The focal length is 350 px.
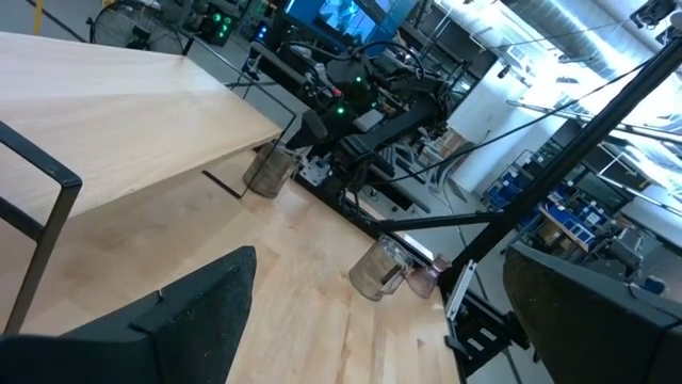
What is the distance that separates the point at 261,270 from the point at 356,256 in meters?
0.260

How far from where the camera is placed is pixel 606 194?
455.1 cm

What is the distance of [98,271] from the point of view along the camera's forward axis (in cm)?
34.3

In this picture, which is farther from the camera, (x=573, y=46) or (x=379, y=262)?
(x=573, y=46)

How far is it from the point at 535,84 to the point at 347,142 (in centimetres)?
476.7

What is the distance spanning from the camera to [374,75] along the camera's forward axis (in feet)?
2.153

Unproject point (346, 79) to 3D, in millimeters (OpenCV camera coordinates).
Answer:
(6, -206, 613)

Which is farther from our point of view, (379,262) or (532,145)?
(532,145)

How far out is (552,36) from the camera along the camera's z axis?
3.935 m

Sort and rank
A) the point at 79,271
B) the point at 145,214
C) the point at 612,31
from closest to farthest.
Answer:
the point at 79,271, the point at 145,214, the point at 612,31

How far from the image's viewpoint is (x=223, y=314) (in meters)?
0.085

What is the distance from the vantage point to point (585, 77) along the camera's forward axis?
4407mm

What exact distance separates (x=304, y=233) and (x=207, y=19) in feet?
15.207

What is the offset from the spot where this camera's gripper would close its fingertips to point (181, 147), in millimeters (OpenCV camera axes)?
(-165, -65, 218)

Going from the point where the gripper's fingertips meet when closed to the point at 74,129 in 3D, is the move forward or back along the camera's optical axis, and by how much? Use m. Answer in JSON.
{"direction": "forward", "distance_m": 0.146}

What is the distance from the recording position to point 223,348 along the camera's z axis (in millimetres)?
85

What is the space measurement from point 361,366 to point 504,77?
16.411 ft

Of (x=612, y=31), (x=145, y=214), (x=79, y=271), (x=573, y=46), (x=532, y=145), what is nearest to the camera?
(x=79, y=271)

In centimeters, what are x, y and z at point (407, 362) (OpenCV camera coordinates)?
(10.0, 26.0, 53.7)

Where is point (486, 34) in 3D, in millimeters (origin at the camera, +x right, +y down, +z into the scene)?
(1863, -2100, 4471)

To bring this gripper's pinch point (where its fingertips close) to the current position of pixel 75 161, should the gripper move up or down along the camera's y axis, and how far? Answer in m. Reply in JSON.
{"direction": "up", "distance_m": 0.042}

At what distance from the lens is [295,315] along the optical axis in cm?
46.8

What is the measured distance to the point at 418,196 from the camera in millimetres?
1171

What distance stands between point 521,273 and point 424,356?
1.800ft

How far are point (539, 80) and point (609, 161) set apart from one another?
58.27 inches

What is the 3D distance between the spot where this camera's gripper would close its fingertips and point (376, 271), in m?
0.500

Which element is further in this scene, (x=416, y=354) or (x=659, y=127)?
(x=659, y=127)
